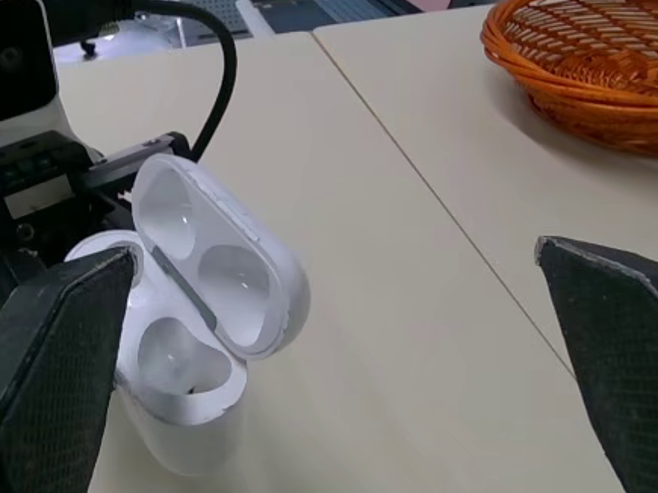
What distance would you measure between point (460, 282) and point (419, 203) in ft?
0.271

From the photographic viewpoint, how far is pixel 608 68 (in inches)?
22.34

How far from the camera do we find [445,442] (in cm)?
29.8

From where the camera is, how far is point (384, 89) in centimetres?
57.6

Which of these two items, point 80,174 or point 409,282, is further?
point 409,282

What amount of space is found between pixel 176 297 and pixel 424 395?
0.222 m

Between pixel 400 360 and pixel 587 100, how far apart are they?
25.1cm

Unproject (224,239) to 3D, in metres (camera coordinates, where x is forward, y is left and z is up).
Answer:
(0.112, 0.020, 0.001)

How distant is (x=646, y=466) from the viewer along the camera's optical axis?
79mm

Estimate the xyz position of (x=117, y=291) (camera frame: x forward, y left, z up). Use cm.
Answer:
(9.2, 3.3, -0.7)

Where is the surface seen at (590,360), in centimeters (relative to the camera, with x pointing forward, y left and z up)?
(9.1, -3.9, -1.7)

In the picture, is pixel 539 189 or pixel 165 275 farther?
pixel 539 189

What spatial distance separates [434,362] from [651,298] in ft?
0.871

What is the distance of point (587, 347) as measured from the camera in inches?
3.60

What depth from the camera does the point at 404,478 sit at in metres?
0.284

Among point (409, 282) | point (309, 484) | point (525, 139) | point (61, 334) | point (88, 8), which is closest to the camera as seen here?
point (61, 334)

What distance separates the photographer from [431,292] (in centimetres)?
37.3

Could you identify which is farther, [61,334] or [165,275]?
[165,275]

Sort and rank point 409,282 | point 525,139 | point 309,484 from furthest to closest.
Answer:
point 525,139, point 409,282, point 309,484

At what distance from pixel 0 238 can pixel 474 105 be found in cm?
45.8

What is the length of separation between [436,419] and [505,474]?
40mm

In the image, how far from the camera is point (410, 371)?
0.330 m

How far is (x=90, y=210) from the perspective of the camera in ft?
0.634
